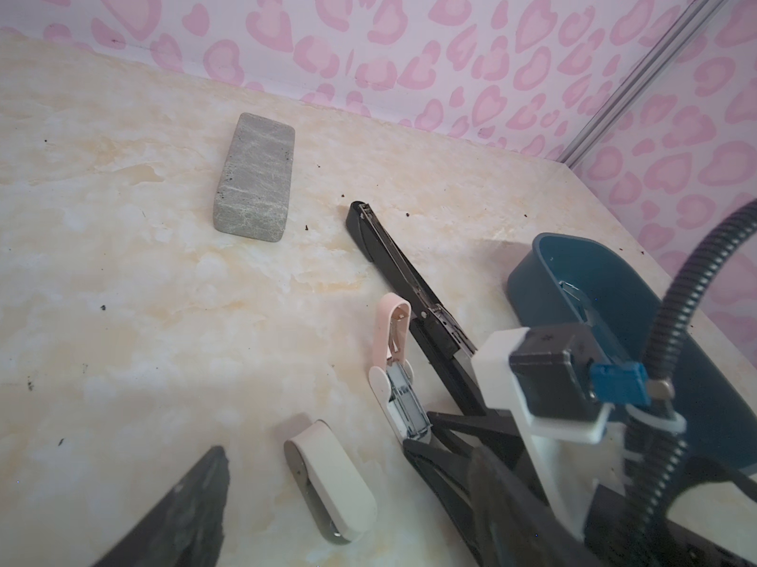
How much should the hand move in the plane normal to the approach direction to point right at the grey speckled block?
3.3 inches left / 1.2 inches up
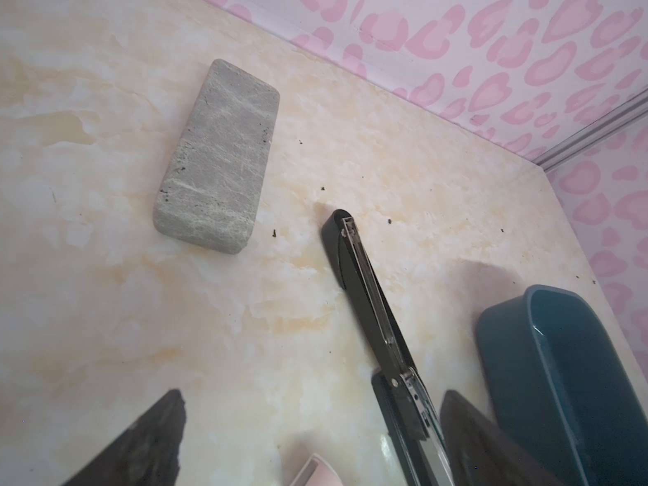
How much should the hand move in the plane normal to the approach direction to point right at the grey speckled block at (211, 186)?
2.7 inches left / 1.4 inches up
